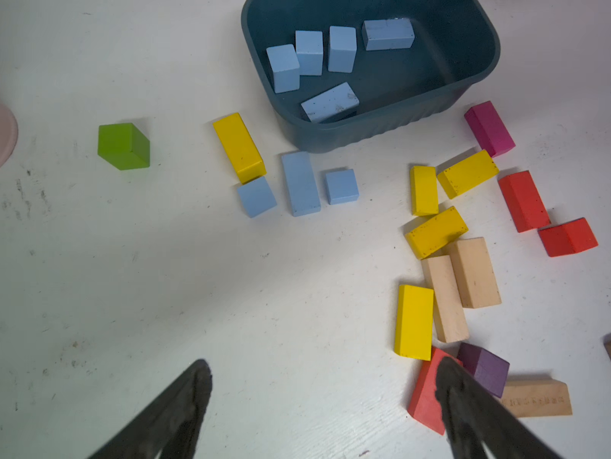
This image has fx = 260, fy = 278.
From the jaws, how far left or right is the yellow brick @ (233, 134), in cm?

left 8.9 centimetres

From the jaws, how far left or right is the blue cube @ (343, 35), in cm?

right 2.1 centimetres

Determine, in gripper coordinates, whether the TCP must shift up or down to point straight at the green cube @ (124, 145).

up

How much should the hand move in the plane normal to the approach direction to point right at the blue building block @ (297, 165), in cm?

left 2.8 centimetres; up 2.0 centimetres

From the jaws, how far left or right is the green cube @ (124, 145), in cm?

left 18.7 centimetres

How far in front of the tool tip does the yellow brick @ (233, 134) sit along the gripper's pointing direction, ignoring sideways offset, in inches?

7.9 inches

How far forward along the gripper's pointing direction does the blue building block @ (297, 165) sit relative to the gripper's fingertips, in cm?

20.2 centimetres

